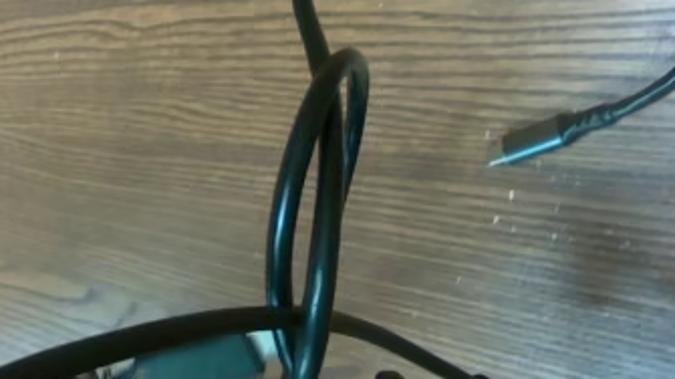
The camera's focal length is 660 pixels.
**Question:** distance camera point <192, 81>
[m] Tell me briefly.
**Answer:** Point <192, 81> has a depth from the camera of 0.316 meters.

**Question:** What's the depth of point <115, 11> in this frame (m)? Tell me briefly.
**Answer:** Point <115, 11> appears at a camera distance of 0.339 meters.

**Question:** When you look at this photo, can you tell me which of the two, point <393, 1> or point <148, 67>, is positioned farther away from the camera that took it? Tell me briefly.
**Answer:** Comparing point <393, 1> with point <148, 67>, the object at greater depth is point <148, 67>.

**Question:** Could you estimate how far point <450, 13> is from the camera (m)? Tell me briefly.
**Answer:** From the viewpoint of this photo, point <450, 13> is 0.246 meters away.

